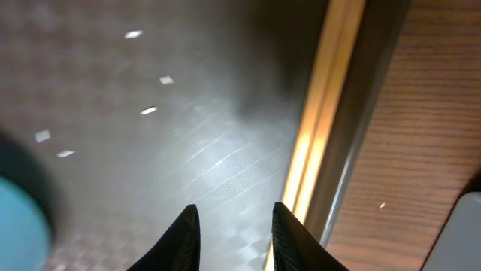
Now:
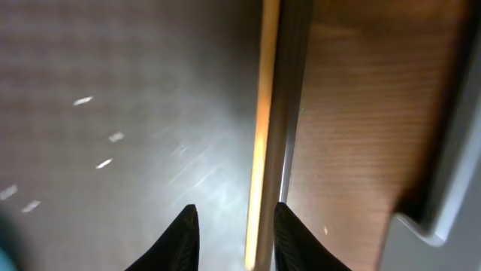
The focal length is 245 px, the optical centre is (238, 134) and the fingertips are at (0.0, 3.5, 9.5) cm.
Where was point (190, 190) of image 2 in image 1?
[235, 152]
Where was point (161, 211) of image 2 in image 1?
[197, 176]
